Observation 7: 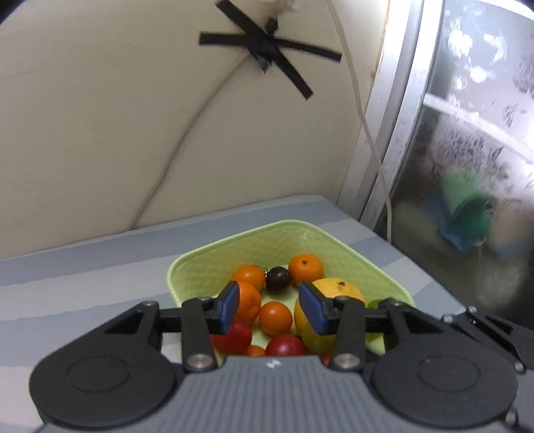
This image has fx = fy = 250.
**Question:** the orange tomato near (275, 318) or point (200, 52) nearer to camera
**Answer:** orange tomato near (275, 318)

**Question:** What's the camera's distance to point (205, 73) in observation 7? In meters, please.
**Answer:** 0.249

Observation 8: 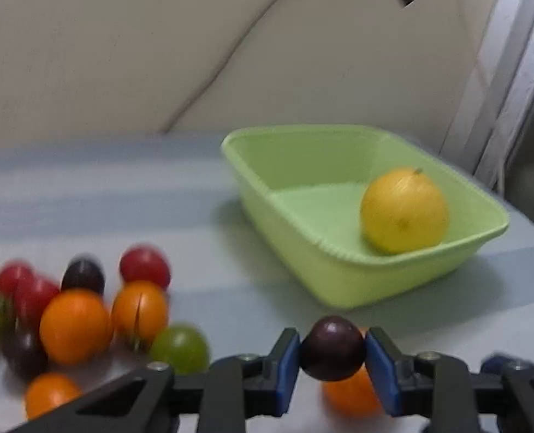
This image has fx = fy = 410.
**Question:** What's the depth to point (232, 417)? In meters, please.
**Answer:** 0.073

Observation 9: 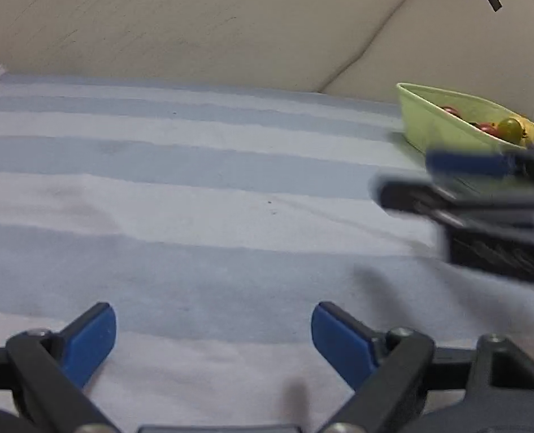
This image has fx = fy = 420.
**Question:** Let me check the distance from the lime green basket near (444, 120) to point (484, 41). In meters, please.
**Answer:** 0.345

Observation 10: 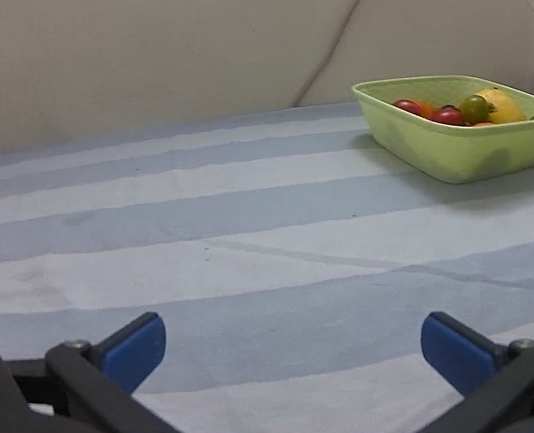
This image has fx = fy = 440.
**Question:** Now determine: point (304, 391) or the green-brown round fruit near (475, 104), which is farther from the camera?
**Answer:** green-brown round fruit near (475, 104)

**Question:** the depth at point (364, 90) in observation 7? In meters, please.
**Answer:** 0.395

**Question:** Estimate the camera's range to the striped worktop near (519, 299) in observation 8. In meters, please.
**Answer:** 0.259

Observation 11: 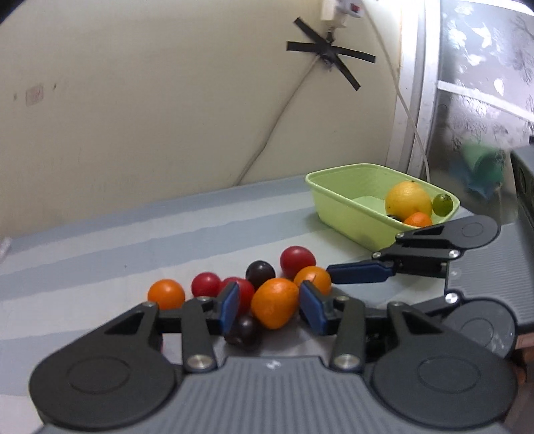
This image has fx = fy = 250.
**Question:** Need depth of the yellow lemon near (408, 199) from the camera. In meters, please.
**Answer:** 0.262

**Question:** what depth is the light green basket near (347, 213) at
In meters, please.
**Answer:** 0.251

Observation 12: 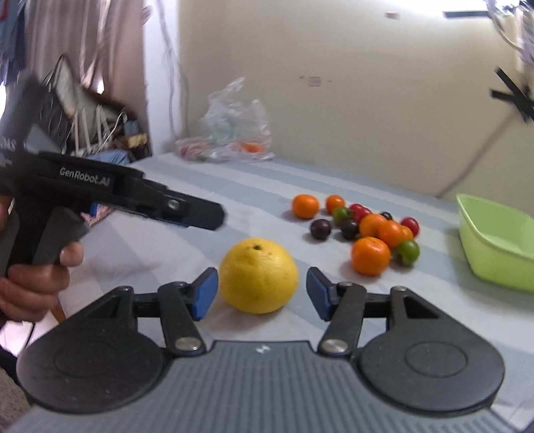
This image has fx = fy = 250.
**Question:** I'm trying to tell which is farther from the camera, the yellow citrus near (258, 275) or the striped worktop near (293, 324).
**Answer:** striped worktop

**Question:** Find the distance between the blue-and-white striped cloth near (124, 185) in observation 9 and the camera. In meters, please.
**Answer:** 0.251

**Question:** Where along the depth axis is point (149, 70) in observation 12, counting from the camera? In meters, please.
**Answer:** 0.718

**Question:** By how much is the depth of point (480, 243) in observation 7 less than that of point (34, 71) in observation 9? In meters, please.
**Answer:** 0.128

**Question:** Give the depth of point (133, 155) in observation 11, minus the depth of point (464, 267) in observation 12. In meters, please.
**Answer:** 0.097

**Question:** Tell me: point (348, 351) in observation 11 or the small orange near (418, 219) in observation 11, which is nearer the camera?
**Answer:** point (348, 351) in observation 11

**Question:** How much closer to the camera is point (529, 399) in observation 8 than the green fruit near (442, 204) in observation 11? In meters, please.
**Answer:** 0.192

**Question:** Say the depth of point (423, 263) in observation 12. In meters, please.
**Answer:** 0.238

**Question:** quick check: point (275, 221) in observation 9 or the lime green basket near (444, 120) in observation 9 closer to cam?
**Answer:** point (275, 221) in observation 9

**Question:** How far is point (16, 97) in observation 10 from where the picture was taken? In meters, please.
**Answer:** 0.493

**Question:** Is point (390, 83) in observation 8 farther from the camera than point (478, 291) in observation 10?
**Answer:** Yes.

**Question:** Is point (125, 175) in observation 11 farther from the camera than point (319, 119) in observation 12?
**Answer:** No.

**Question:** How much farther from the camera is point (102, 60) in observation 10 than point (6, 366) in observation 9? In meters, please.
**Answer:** 0.419

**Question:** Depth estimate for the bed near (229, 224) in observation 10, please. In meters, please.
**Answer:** 0.302

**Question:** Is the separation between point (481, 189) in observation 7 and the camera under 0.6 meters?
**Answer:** Yes.

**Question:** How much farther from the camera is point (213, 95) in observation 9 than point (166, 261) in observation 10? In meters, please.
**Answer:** 0.185

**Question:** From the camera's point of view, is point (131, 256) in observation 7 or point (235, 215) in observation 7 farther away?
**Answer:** point (235, 215) in observation 7

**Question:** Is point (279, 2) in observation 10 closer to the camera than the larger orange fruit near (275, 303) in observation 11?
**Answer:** No.

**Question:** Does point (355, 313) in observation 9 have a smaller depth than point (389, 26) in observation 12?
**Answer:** Yes.

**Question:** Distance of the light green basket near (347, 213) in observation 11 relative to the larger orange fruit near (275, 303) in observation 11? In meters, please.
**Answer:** 0.140

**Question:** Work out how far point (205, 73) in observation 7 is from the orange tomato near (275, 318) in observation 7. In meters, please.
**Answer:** 0.274

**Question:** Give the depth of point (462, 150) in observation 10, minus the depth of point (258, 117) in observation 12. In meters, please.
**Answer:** -0.323

